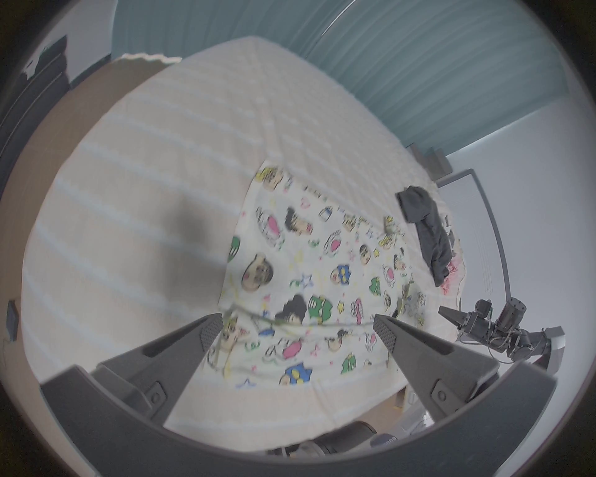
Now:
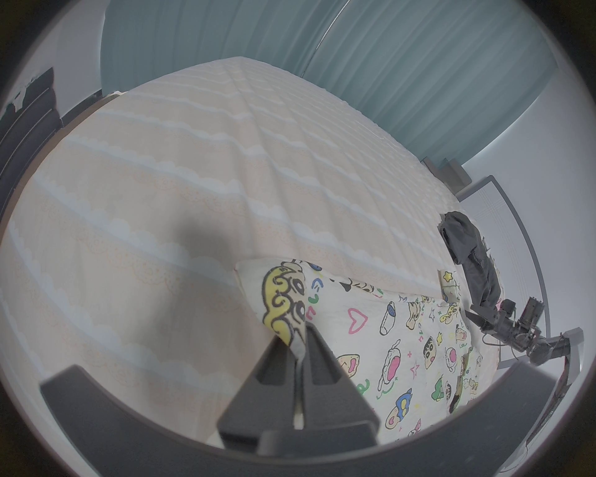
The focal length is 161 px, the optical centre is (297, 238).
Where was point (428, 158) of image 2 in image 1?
[415, 145]
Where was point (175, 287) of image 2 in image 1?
[235, 175]
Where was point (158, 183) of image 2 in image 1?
[221, 134]
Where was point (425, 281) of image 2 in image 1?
[368, 215]
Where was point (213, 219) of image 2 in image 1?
[250, 153]
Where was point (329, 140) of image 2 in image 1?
[315, 120]
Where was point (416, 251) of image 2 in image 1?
[365, 197]
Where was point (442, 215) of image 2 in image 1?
[406, 188]
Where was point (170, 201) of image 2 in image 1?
[229, 143]
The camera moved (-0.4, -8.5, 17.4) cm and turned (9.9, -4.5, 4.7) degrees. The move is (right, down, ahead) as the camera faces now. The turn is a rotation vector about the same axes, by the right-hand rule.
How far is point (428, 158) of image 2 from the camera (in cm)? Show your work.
Same point in image 1: (415, 145)
Lens distortion: too large to triangulate
Depth ≈ 119.5 cm
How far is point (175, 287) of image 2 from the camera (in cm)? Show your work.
Same point in image 1: (235, 175)
Lens distortion: too large to triangulate
Depth ≈ 9.4 cm
